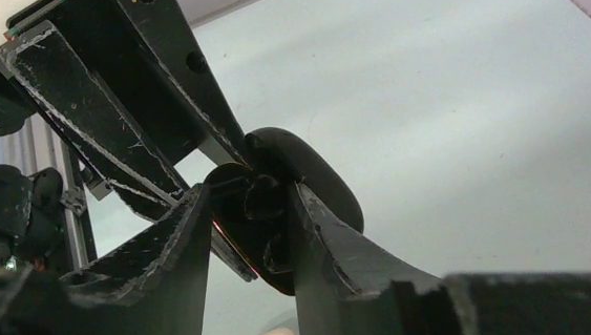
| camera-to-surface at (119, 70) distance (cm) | 17 |
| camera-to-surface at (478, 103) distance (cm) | 58 |
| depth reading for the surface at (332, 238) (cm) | 10 |
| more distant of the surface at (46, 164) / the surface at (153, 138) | surface at (46, 164) |
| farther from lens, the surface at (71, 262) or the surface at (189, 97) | surface at (71, 262) |
